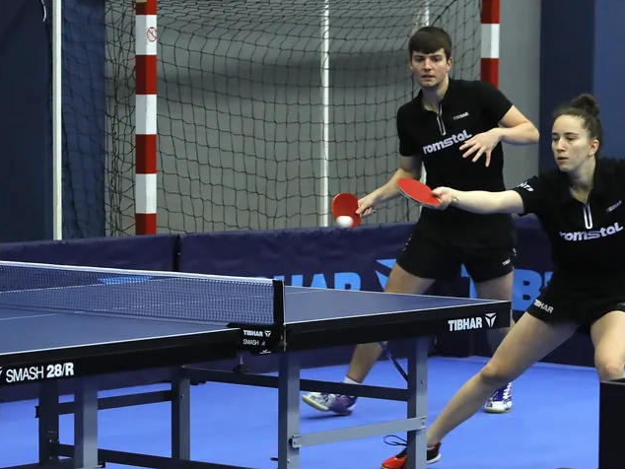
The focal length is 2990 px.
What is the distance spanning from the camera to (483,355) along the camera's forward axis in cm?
1784

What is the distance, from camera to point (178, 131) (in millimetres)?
18393

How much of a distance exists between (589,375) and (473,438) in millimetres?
3507

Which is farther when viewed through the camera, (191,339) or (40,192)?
(40,192)

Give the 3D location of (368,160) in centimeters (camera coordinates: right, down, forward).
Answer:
(38, -51, 2039)

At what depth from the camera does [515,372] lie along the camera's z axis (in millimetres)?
10717

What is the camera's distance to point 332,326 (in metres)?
8.85

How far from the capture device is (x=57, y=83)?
608 inches

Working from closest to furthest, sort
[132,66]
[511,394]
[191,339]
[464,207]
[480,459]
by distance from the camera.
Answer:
1. [191,339]
2. [464,207]
3. [480,459]
4. [511,394]
5. [132,66]

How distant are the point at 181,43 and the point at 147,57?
9.35ft

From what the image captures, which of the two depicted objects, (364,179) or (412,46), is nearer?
(412,46)

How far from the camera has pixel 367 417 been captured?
1413 cm

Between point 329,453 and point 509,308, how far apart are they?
2588 mm

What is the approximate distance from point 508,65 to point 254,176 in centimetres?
344

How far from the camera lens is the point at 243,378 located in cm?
1054

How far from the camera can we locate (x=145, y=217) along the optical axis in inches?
620

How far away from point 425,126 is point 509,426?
153 cm

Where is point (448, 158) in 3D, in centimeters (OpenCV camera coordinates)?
(60, -34, 1315)

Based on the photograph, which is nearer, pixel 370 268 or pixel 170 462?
pixel 170 462

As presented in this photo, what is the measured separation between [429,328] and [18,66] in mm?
7785

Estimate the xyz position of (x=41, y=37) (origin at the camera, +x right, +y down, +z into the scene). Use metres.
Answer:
(-1.48, -1.08, 16.40)

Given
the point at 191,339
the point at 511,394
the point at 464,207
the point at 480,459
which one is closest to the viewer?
the point at 191,339

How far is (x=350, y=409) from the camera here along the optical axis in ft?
46.4
